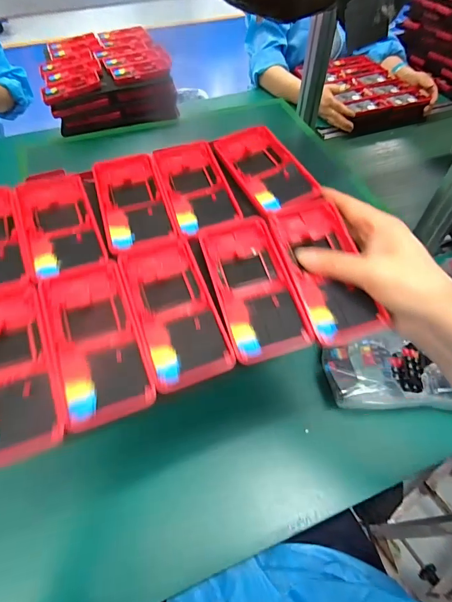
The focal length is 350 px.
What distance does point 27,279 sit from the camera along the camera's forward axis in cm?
27.8

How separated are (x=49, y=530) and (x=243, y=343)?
473 mm

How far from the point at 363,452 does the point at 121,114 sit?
0.84m

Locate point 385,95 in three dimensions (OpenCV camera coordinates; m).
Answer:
(0.460, -0.593, 1.003)

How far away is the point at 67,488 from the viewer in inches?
21.29

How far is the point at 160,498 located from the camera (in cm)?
62.5

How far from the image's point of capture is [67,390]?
239 millimetres

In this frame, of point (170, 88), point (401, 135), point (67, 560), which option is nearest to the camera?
point (67, 560)

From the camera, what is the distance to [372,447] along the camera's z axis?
59.1cm

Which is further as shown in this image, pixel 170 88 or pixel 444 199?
pixel 170 88

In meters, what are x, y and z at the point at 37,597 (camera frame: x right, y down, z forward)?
(-0.257, 0.405, 0.476)

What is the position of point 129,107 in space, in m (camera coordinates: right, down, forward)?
(-0.214, -0.428, 0.769)

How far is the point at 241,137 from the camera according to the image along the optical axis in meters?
0.38

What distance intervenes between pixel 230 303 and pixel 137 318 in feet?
0.25

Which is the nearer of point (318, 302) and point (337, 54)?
point (318, 302)

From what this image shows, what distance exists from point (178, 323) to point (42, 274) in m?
0.12

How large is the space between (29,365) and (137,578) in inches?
20.49

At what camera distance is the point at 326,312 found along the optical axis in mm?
280

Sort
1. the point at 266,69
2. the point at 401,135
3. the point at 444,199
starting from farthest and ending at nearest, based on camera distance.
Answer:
1. the point at 266,69
2. the point at 401,135
3. the point at 444,199

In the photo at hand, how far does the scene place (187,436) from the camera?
0.67m

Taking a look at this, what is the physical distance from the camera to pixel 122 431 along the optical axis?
2.025ft

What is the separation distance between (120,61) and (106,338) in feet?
2.73
